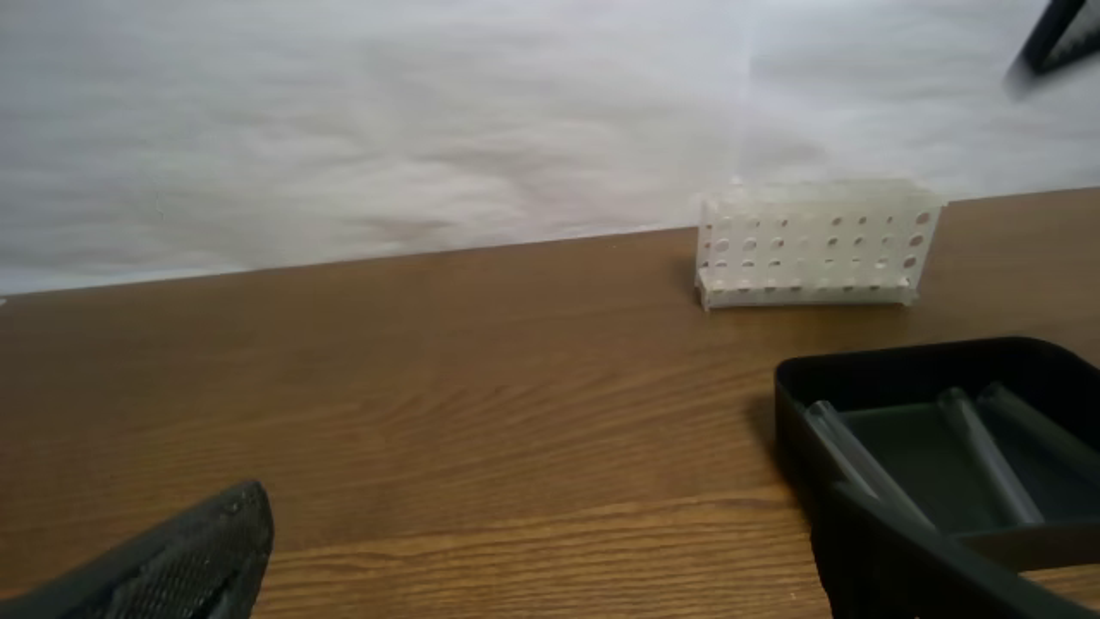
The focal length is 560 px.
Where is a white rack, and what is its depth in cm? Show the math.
Position in the image: (808, 241)
Opposite edges: (699, 247), (931, 241)
Apparent size = √((931 - 699)² + (247 - 241)²) = 232 px
Physical size ≈ 18.8 cm
Depth = focal length · physical size / apparent size = 560 · 18.8 / 232 = 45.4 cm
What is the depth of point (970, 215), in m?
0.631
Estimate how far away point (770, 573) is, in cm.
26.9
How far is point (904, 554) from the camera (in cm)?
7.2
